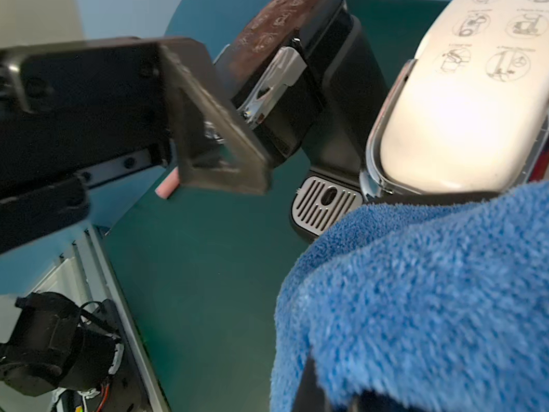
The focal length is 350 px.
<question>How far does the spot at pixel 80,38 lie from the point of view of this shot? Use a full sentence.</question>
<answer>The spot at pixel 80,38 sits 15.5 centimeters from the camera.</answer>
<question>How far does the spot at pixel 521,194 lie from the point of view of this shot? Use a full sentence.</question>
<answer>The spot at pixel 521,194 sits 7.8 centimeters from the camera.</answer>
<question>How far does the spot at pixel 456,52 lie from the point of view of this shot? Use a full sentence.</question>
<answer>The spot at pixel 456,52 sits 19.0 centimeters from the camera.</answer>
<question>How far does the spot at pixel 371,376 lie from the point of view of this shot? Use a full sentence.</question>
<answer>The spot at pixel 371,376 sits 7.2 centimeters from the camera.</answer>
